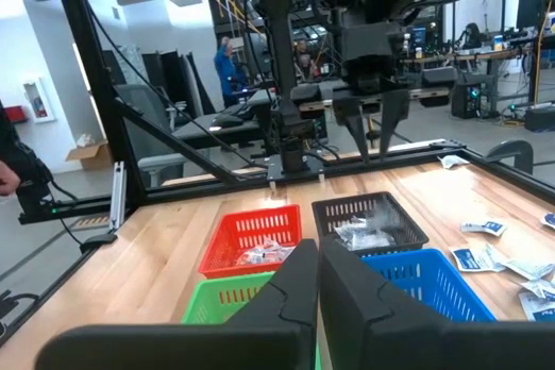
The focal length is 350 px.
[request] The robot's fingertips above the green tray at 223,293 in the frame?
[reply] yes
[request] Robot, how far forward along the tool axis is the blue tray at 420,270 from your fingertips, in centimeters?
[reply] about 18.8 centimeters
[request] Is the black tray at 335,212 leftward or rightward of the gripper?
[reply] right
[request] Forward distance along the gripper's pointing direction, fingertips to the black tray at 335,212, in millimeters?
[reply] about 351 millimeters
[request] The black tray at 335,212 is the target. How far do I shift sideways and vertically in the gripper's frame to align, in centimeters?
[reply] 5.7 centimeters to the right / 14.1 centimeters down
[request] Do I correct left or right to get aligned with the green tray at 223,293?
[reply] left
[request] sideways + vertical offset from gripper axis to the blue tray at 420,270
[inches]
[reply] 4.6 inches to the right / 5.2 inches down
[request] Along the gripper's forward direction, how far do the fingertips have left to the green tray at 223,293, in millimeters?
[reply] about 187 millimeters
